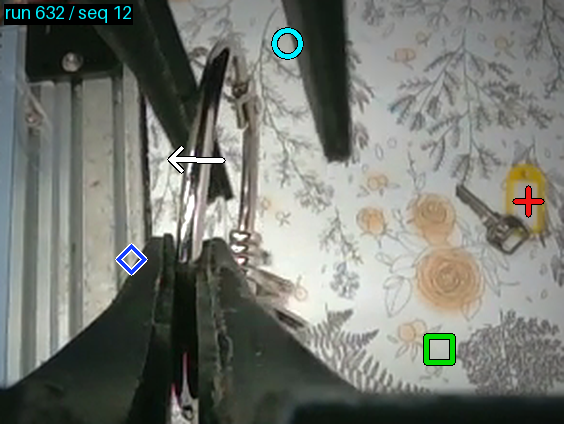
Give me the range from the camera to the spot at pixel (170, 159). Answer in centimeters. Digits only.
50.7

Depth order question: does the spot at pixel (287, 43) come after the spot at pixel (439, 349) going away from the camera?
yes

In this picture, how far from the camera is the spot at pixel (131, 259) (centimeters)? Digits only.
48.2

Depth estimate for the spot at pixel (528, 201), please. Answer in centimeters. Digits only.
49.5

